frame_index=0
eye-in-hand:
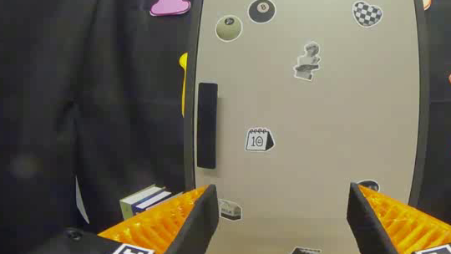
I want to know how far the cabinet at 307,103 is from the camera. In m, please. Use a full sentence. The cabinet at 307,103 has a depth from the camera of 0.385 metres.
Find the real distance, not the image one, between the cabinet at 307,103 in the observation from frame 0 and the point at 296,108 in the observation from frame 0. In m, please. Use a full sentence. A straight line from the cabinet at 307,103 in the observation from frame 0 to the point at 296,108 in the observation from frame 0 would be 0.018 metres long.
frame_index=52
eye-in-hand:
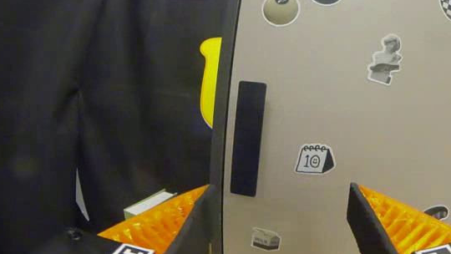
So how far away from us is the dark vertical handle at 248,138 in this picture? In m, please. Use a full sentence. In this image, the depth of the dark vertical handle at 248,138 is roughly 0.309 metres.
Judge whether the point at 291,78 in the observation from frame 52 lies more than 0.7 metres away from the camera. No
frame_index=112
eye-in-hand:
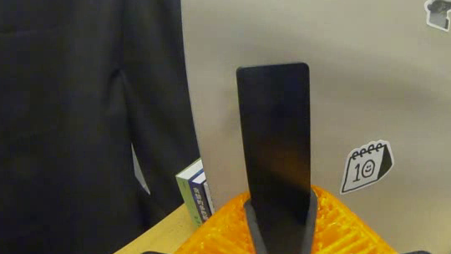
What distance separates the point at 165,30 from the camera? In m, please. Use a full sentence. The camera sees the point at 165,30 at a depth of 0.876 metres.
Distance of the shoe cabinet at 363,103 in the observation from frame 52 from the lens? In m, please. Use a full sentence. The image puts the shoe cabinet at 363,103 in the observation from frame 52 at a depth of 0.272 metres.
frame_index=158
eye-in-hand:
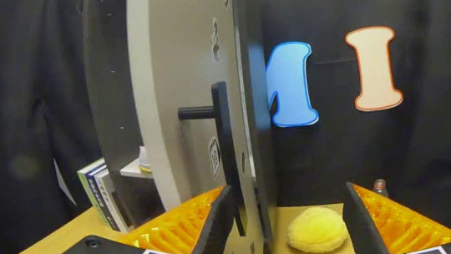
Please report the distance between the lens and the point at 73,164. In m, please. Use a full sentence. The point at 73,164 sits 1.066 metres from the camera.
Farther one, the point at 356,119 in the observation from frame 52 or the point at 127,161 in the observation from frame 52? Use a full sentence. Between the point at 356,119 in the observation from frame 52 and the point at 127,161 in the observation from frame 52, the object deeper in the scene is the point at 127,161 in the observation from frame 52.
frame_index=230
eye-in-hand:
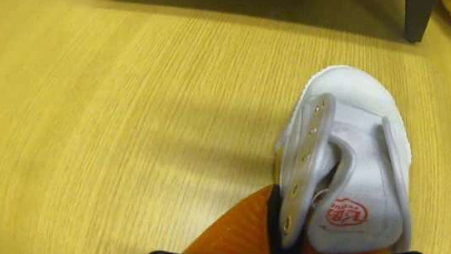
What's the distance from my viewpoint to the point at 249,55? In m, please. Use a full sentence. Along the camera's viewing axis, the point at 249,55 is 0.228 metres out.
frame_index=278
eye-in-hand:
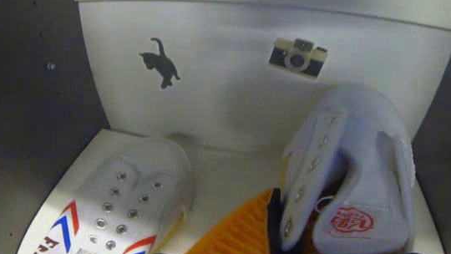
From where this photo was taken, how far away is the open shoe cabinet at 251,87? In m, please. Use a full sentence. The image puts the open shoe cabinet at 251,87 at a depth of 0.241 metres.
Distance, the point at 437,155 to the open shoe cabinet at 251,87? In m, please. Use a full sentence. The distance separating the point at 437,155 and the open shoe cabinet at 251,87 is roughly 0.188 metres.
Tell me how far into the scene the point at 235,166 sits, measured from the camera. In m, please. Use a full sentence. The camera is separated from the point at 235,166 by 0.277 metres.
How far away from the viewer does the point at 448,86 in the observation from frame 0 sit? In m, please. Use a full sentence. The camera is separated from the point at 448,86 in the observation from frame 0 by 0.663 metres.
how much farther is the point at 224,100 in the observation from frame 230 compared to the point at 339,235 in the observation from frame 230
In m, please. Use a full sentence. The extra depth of the point at 224,100 in the observation from frame 230 over the point at 339,235 in the observation from frame 230 is 0.119 metres.
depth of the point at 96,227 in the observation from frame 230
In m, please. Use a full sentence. The point at 96,227 in the observation from frame 230 is at a depth of 0.181 metres.
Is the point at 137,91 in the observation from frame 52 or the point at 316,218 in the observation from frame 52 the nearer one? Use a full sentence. Between the point at 137,91 in the observation from frame 52 and the point at 316,218 in the observation from frame 52, the one that comes first in depth is the point at 316,218 in the observation from frame 52.
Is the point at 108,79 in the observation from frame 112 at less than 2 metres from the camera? Yes
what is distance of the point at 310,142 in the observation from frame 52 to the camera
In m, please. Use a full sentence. As far as I can tell, the point at 310,142 in the observation from frame 52 is 0.301 metres from the camera.
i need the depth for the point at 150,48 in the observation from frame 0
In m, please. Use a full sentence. The point at 150,48 in the observation from frame 0 sits 0.981 metres from the camera.
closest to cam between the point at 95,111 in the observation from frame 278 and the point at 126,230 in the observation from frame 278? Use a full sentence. Of the point at 95,111 in the observation from frame 278 and the point at 126,230 in the observation from frame 278, the camera is closer to the point at 126,230 in the observation from frame 278.
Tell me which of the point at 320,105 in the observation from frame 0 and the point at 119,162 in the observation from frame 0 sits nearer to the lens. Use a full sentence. In the depth comparison of the point at 320,105 in the observation from frame 0 and the point at 119,162 in the observation from frame 0, the closer one is the point at 320,105 in the observation from frame 0.
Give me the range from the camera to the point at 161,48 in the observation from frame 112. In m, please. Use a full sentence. The range from the camera to the point at 161,48 in the observation from frame 112 is 0.906 metres.
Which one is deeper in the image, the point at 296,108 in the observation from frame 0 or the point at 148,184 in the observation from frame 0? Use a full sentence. Checking the point at 148,184 in the observation from frame 0 against the point at 296,108 in the observation from frame 0, the farther from the camera turns out to be the point at 148,184 in the observation from frame 0.
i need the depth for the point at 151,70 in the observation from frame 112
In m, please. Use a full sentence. Seen from the camera, the point at 151,70 in the observation from frame 112 lies at a depth of 0.954 metres.
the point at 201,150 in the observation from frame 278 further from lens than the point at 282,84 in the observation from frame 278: Yes
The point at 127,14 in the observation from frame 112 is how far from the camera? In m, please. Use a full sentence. The distance between the camera and the point at 127,14 in the observation from frame 112 comes out to 0.936 metres.
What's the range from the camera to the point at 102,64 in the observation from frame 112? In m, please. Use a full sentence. Measured from the camera, the point at 102,64 in the observation from frame 112 is 0.956 metres away.
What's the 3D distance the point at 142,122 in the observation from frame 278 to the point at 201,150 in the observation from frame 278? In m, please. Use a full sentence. The distance from the point at 142,122 in the observation from frame 278 to the point at 201,150 in the observation from frame 278 is 0.077 metres.
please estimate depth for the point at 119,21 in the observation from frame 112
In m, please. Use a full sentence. The point at 119,21 in the observation from frame 112 has a depth from the camera of 0.944 metres.
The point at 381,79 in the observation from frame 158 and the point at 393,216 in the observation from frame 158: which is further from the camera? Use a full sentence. Of the point at 381,79 in the observation from frame 158 and the point at 393,216 in the observation from frame 158, the camera is farther from the point at 381,79 in the observation from frame 158.
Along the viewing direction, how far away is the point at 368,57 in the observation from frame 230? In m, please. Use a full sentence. The estimated depth of the point at 368,57 in the observation from frame 230 from the camera is 0.215 metres.
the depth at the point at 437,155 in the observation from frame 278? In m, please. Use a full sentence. The point at 437,155 in the observation from frame 278 sits 0.194 metres from the camera.
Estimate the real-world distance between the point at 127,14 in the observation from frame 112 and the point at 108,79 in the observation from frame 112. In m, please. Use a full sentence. The Euclidean distance from the point at 127,14 in the observation from frame 112 to the point at 108,79 in the observation from frame 112 measures 0.289 metres.
